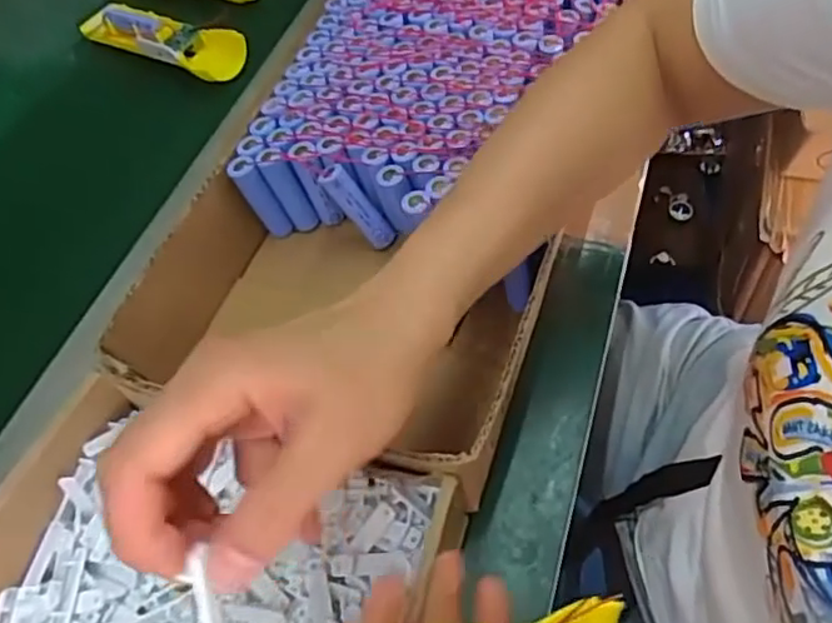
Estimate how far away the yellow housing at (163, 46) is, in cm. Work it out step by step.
Opposite edges: (80, 25), (245, 64)
Real size ≈ 14.7 cm
Apparent size = √((245 - 80)² + (64 - 25)²) = 170 px
Focal length ≈ 710 px
Depth = focal length · real size / apparent size = 710 · 14.7 / 170 = 61.4 cm
